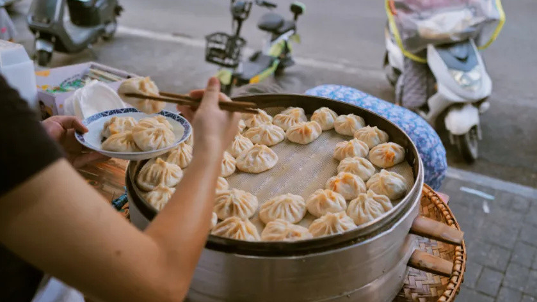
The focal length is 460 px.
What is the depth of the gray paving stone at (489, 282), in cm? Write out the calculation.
Endpoints: (492, 269), (484, 293)
Actual span ≈ 18.6 cm
Apparent span = √((492 - 484)² + (293 - 269)²) = 25 px
Distance from the camera = focal length × actual span / apparent span = 460 × 18.6 / 25 = 342.2 cm
